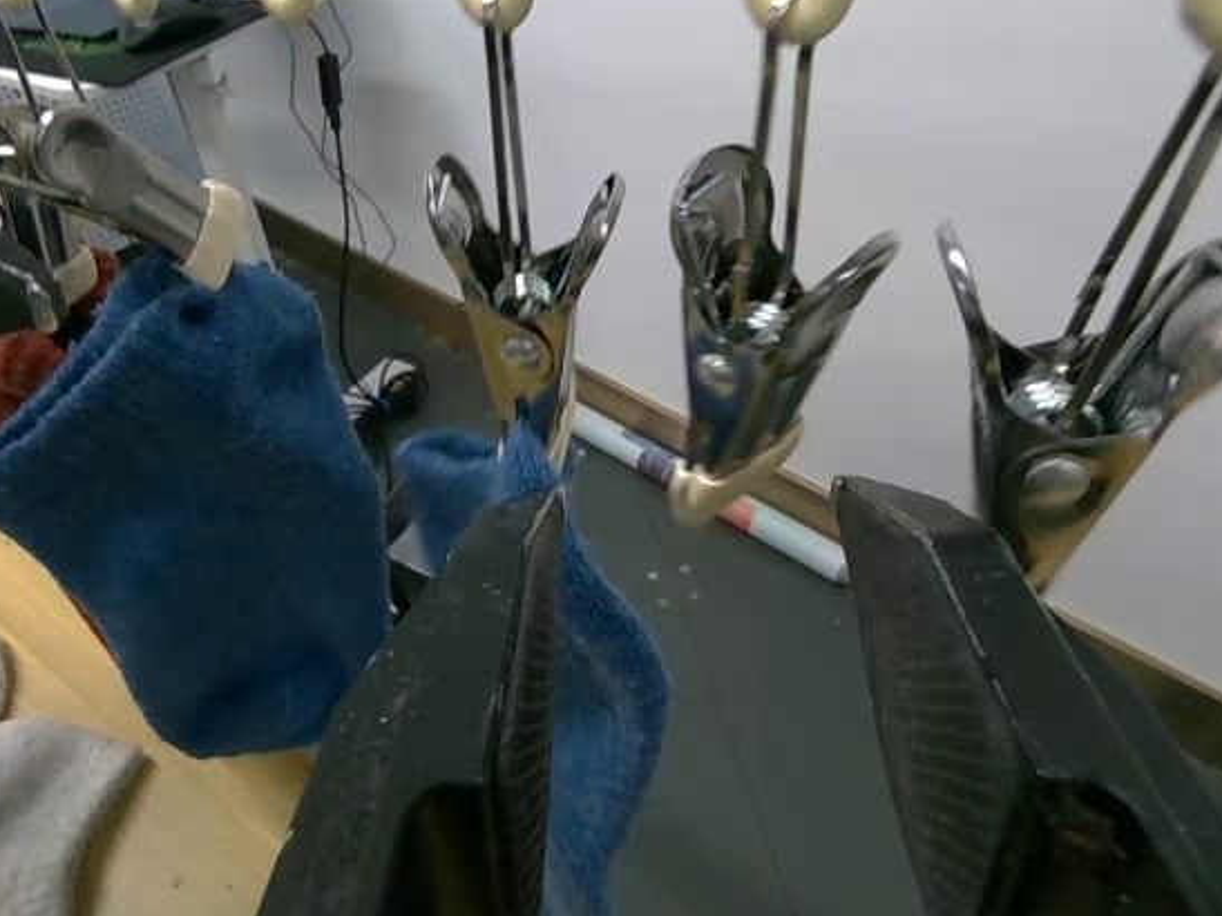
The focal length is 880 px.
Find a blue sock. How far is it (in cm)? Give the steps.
Position in the image: (186, 474)
Endpoints: (95, 616), (340, 401)
Span in the image = sqrt((340 - 95)^2 + (616 - 401)^2) = 326 px
Physical span ≈ 8.2 cm
Distance = focal length * physical span / span in the image = 880 * 8.2 / 326 = 22.1 cm
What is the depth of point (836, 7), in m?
0.121
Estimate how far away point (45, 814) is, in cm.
27.3
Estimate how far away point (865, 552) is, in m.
0.096
